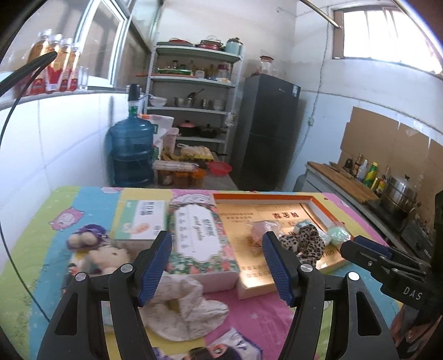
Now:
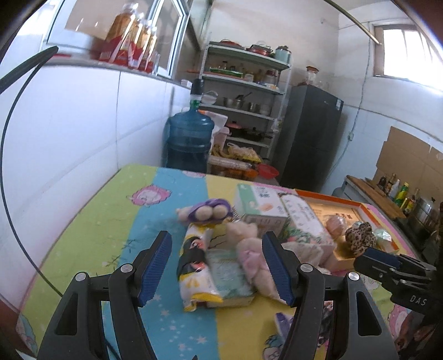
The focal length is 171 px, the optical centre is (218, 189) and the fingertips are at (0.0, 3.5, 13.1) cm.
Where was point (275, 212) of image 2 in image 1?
[147, 234]
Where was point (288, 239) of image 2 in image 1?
[166, 265]
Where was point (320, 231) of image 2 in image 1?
[213, 253]
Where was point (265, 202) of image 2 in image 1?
[142, 222]
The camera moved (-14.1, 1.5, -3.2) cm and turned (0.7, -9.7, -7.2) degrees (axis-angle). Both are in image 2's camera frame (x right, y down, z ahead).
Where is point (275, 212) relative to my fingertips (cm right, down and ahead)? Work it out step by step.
Match in image 1: (147, 234)
Lens distortion: too large to triangulate
Depth by eye: about 23.6 cm
Right of the camera: about 8.3 cm
Down from the camera: about 3.3 cm
From the fingertips = (right, down, depth) - fingertips = (8.3, 3.3, 23.6) - (0.0, 3.5, 13.1) = (8.3, -0.2, 10.5) cm
Would the fingertips close on that exact spot? no
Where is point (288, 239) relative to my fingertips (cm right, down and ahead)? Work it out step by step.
Match in image 1: (166, 265)
Lens distortion: too large to triangulate
Depth by eye: about 22.4 cm
Right of the camera: about 10.0 cm
Down from the camera: about 7.1 cm
From the fingertips = (right, down, depth) - fingertips = (10.0, 7.1, 22.4) - (0.0, 3.5, 13.1) = (10.0, 3.6, 9.3) cm
Would the fingertips close on that exact spot? no
